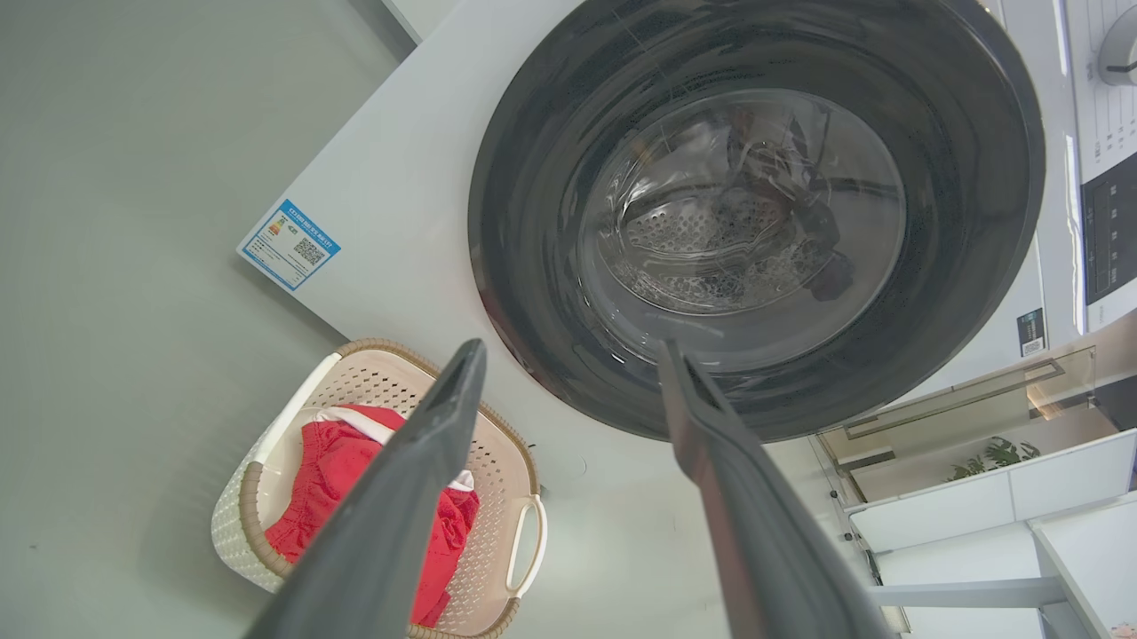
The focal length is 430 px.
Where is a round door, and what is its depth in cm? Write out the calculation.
Position in the image: (524, 196)
Endpoints: (468, 220), (1035, 220)
Apparent size = 1035 - 468 = 567 px
Actual size ~ 44.7 cm
Depth = focal length * actual size / apparent size = 430 * 44.7 / 567 = 33.9 cm
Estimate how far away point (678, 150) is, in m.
0.37
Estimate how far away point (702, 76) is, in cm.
30.8
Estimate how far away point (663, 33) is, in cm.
27.9
